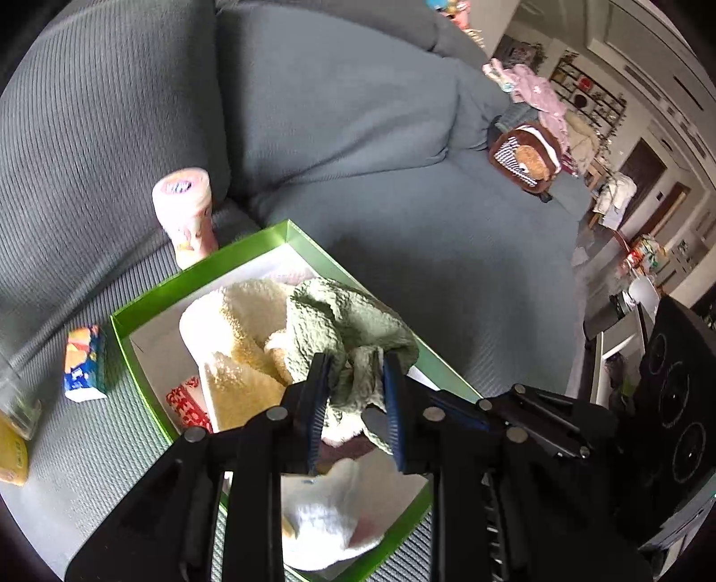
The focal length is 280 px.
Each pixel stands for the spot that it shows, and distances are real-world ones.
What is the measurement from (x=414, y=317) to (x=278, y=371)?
0.210 m

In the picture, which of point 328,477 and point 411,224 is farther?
point 411,224

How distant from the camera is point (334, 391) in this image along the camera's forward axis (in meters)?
0.109

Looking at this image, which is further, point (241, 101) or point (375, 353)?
point (241, 101)

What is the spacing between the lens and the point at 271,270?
272 mm

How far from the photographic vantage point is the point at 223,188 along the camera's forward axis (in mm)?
352

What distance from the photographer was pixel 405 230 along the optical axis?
44.8cm

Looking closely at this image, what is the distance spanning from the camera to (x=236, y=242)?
0.235 m

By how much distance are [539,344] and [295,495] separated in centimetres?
43.1

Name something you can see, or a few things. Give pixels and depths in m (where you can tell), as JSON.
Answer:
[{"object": "green box", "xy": [313, 260], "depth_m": 0.272}, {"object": "green cloth", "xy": [340, 323], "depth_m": 0.128}, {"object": "small blue-orange packet", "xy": [83, 363]}, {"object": "grey sofa", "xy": [403, 251], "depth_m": 0.414}, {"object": "cream towel", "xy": [237, 340], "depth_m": 0.171}, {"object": "white cloth", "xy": [331, 519], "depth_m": 0.106}]

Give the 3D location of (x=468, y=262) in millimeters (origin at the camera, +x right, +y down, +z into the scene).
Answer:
(191, -53, 448)

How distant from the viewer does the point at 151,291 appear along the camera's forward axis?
18.1cm

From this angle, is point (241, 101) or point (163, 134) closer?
point (163, 134)

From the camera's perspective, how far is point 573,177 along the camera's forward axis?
37.80 inches

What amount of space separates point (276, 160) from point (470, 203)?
0.460 m

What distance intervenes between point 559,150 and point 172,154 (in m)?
1.289

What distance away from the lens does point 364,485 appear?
0.622 ft

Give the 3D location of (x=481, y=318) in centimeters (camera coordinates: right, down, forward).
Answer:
(18.2, 3.8, 37.7)
